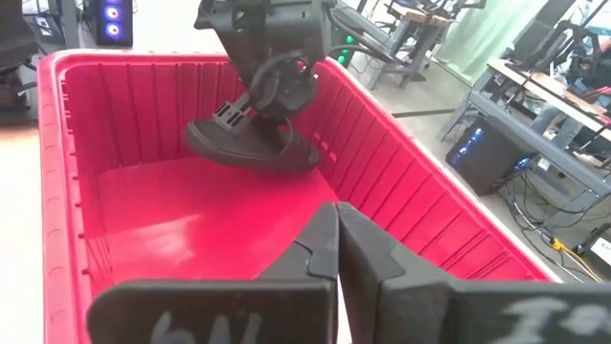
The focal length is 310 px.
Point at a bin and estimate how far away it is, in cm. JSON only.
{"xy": [156, 214], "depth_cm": 48.5}
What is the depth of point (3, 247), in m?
0.392
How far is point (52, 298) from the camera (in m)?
0.199
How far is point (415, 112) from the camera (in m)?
3.341
